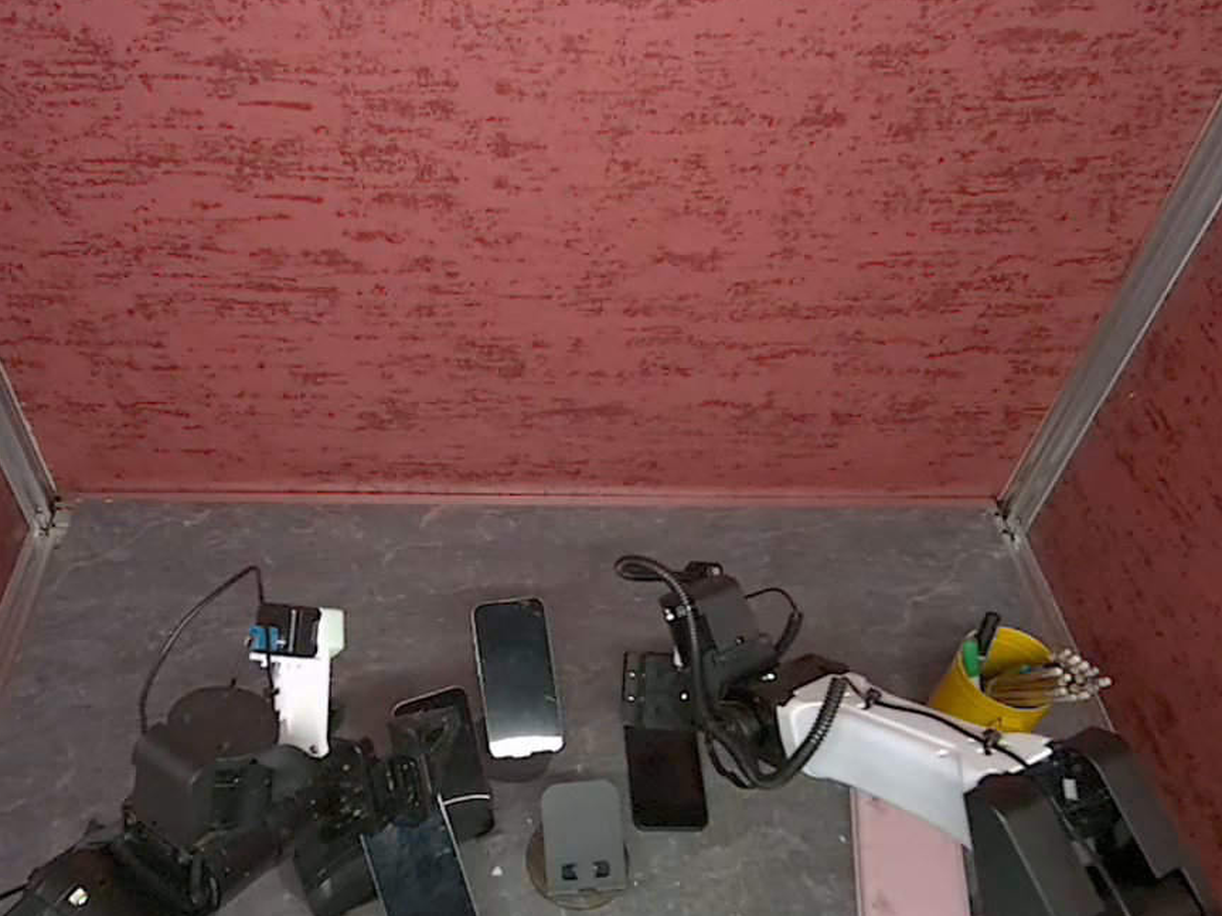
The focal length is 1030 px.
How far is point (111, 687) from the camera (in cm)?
106.2
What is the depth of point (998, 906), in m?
0.524
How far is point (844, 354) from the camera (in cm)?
110.6
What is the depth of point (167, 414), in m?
1.168
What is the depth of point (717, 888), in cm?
93.5
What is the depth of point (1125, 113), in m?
0.907
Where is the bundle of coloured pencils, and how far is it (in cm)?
(1066, 677), 86.4 cm
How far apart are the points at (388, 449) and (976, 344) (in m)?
0.655
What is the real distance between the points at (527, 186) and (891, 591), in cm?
60.1
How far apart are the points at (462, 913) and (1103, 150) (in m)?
0.889
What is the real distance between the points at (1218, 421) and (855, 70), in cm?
46.6
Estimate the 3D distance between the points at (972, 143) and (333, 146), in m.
0.574
